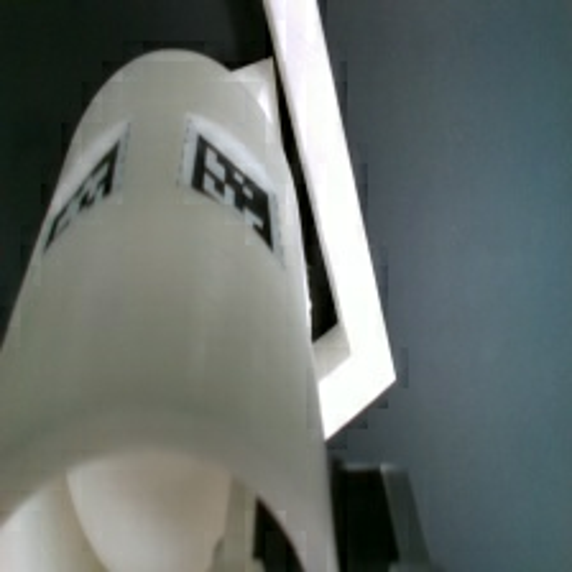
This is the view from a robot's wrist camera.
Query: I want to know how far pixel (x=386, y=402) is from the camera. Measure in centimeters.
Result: Approximately 25.9 cm
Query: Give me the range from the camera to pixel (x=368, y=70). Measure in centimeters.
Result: Approximately 22.5 cm
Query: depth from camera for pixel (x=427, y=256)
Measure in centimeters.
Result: Approximately 24.7 cm
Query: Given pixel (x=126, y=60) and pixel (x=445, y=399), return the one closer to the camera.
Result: Pixel (x=126, y=60)
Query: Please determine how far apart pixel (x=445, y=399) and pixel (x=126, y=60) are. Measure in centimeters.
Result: Approximately 22.2 cm
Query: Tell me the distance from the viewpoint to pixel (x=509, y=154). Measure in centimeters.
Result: Approximately 24.4 cm
